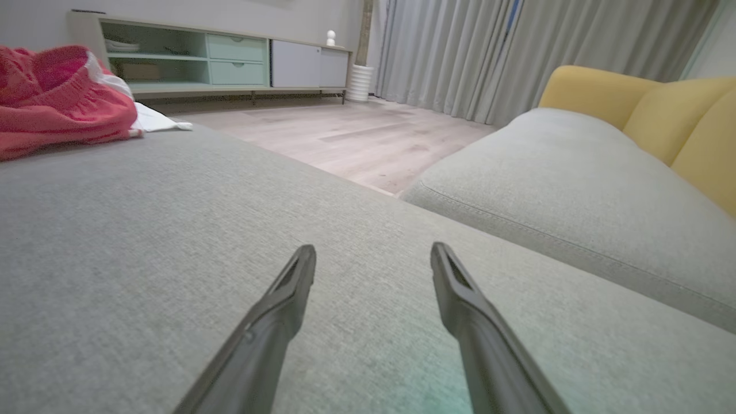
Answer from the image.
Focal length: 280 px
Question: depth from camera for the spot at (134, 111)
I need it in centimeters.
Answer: around 28.9 cm

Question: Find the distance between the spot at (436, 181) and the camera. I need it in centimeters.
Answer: around 43.4 cm

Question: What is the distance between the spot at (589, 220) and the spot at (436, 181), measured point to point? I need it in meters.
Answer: around 0.204 m

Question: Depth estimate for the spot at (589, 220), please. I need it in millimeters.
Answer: around 356 mm

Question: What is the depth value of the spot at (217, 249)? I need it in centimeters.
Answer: around 15.3 cm

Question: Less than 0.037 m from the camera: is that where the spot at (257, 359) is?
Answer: no

